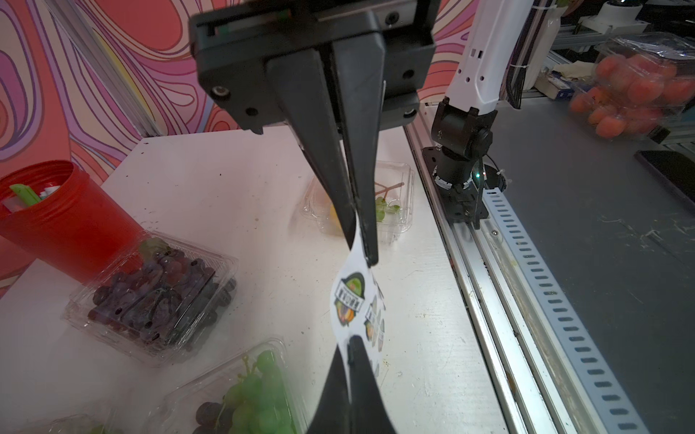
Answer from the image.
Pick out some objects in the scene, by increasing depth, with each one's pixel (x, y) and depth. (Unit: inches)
green grape: [242, 416]; 8.9 in
clear plastic grape container: [251, 391]; 9.2 in
green grape: [251, 385]; 9.3 in
green grape: [234, 398]; 9.4 in
dark red grape: [206, 415]; 9.8 in
green grape: [265, 361]; 9.9 in
clear plastic grape container: [159, 298]; 11.5 in
dark red grape: [101, 294]; 12.0 in
red tomato: [623, 76]; 19.0 in
red tomato: [610, 127]; 20.1 in
red tomato: [604, 68]; 20.4 in
red tomato: [598, 114]; 21.0 in

